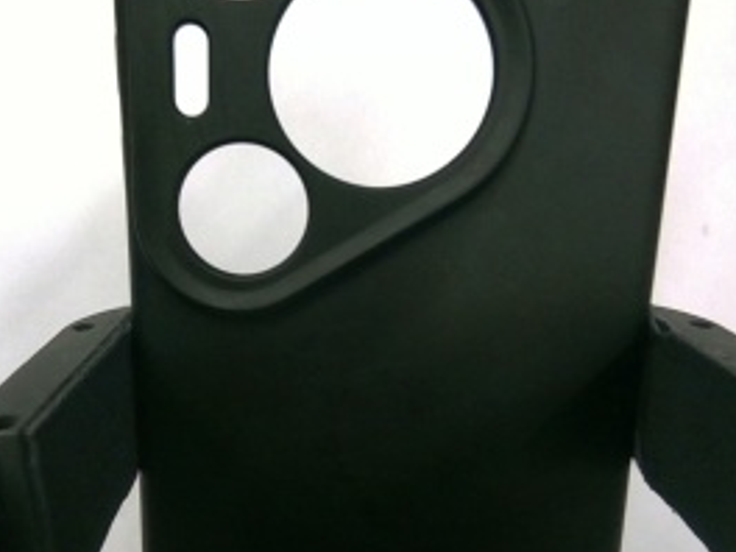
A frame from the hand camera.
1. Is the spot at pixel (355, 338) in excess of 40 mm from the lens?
yes
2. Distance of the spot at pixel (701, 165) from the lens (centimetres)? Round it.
approximately 20 cm
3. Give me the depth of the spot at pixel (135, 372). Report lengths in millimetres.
approximately 84 mm
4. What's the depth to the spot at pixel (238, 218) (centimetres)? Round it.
approximately 19 cm
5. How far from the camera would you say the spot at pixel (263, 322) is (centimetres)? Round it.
approximately 8 cm
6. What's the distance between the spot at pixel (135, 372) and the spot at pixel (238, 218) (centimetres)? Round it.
approximately 11 cm
